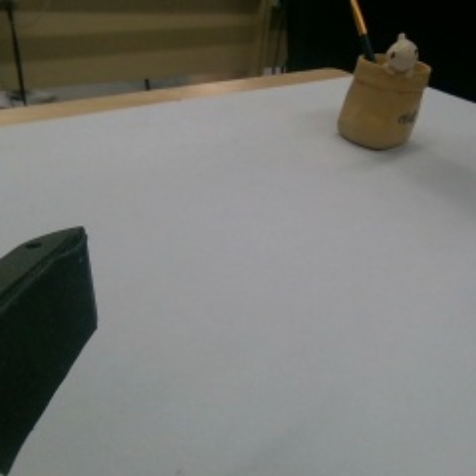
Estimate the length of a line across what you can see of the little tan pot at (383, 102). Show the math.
True size ≈ 7.1 cm
Edges: (367, 148), (392, 75)
Size in pixels = √((392 - 367)² + (148 - 75)²) = 77 px
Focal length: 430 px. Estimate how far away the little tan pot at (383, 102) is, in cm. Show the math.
Distance = focal length · true size / size in pixels = 430 · 7.1 / 77 = 39.6 cm
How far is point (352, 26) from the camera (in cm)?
132.0
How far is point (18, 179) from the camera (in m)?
0.311
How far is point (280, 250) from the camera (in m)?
0.278
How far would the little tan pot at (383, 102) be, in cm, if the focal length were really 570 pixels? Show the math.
Distance = focal length · true size / size in pixels = 570 · 7.1 / 77 = 52.6 cm
